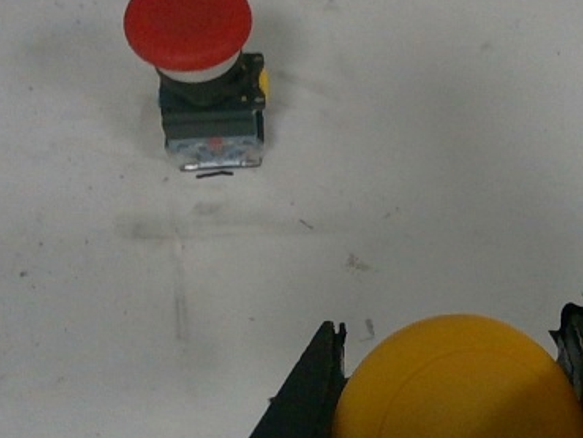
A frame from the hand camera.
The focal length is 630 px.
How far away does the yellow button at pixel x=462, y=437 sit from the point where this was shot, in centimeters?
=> 7.6 cm
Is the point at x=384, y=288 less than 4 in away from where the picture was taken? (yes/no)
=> No
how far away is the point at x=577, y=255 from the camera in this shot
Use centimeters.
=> 23.6 cm
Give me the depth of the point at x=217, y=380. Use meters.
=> 0.223 m
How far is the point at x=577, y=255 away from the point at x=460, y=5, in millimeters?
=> 129 mm
